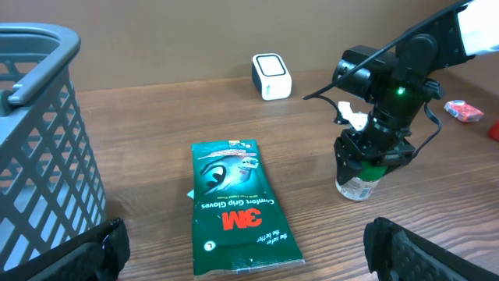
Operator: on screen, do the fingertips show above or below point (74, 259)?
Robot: Above
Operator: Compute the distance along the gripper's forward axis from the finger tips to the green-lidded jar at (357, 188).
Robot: 287 mm
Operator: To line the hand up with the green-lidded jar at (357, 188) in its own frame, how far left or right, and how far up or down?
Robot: Right by 185 mm; down by 194 mm
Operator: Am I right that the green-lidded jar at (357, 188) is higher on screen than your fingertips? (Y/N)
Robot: Y
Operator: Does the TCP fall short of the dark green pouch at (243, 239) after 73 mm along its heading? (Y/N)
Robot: Y
